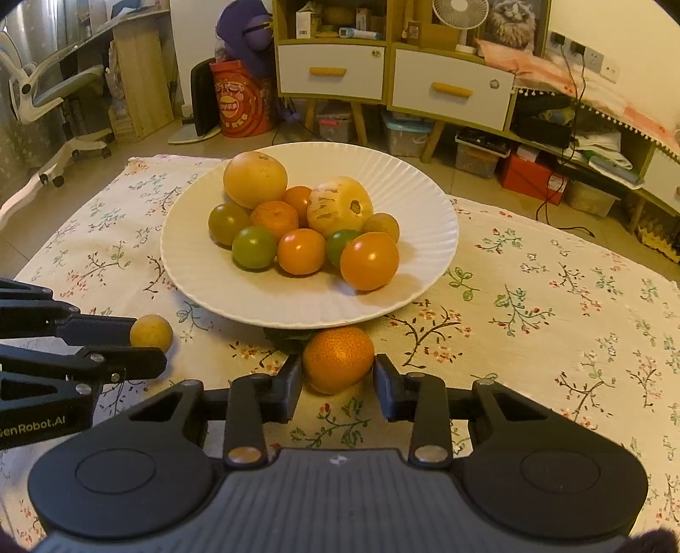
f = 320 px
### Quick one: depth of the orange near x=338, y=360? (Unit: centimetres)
13.1

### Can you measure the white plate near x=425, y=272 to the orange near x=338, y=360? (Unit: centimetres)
8.0

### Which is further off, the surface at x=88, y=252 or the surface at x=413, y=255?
surface at x=88, y=252

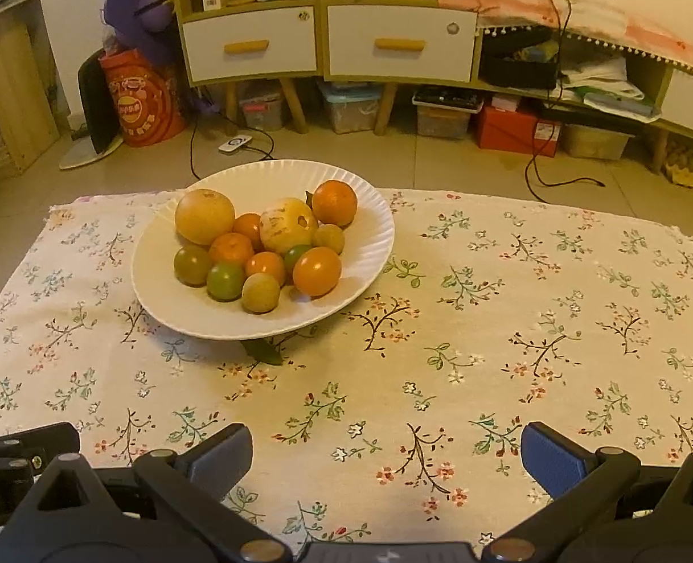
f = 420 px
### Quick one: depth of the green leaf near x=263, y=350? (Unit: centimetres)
30.2

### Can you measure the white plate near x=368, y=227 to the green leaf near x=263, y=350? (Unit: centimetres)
12.7

